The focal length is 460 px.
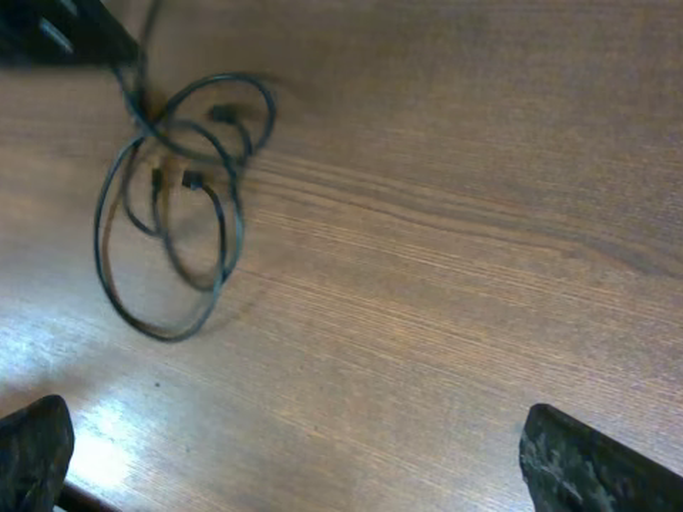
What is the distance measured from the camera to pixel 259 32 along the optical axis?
0.41 m

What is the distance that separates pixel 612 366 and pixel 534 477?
26.0 centimetres

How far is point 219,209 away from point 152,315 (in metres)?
0.12

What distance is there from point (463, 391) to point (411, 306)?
0.228ft

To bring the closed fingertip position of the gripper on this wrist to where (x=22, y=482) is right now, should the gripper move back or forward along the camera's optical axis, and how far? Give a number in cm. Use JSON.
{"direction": "back", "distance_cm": 2.0}

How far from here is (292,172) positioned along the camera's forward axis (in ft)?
1.28

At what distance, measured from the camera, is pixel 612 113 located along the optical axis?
330 millimetres

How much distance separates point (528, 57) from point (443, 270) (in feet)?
0.55

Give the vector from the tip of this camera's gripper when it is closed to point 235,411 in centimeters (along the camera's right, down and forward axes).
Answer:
(-8.1, 9.6, 28.7)

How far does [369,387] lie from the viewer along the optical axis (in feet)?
1.16

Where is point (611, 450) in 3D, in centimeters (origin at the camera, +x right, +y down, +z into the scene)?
(4.2, 3.0, 7.6)

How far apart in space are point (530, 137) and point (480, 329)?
0.14 metres

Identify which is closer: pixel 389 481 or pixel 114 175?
pixel 389 481

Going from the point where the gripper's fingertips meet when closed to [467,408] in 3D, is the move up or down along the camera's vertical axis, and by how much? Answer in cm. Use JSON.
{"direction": "down", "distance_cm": 7.3}

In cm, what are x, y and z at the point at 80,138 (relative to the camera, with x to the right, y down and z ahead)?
(-27.3, -12.3, 45.9)

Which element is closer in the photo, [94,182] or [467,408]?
[467,408]

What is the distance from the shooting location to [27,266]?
0.46 metres

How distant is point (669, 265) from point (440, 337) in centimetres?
15.1

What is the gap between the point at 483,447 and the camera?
1.080 ft

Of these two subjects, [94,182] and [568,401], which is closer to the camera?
[568,401]

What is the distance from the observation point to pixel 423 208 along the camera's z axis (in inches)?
14.06

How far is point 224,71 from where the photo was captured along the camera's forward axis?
0.42 meters

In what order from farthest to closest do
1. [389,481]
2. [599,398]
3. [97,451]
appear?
[97,451] → [389,481] → [599,398]

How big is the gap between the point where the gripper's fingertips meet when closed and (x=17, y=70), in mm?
261

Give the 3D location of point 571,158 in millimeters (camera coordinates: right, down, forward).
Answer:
(158, -68, 334)

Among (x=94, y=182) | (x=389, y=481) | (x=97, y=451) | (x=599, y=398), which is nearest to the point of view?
(x=599, y=398)

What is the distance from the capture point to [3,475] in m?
0.07
